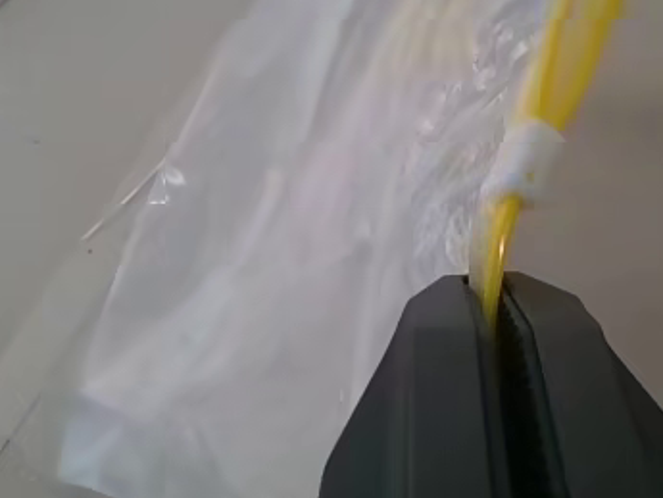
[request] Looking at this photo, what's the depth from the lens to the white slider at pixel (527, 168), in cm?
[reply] 9.7 centimetres, roughly.
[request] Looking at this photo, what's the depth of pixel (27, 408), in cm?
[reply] 23.1 centimetres, roughly.
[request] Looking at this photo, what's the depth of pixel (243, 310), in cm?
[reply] 21.4 centimetres, roughly.
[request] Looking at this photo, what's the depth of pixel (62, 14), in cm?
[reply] 36.7 centimetres, roughly.
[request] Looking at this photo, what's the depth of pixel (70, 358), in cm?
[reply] 23.4 centimetres, roughly.
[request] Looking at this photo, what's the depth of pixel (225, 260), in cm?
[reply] 22.8 centimetres, roughly.
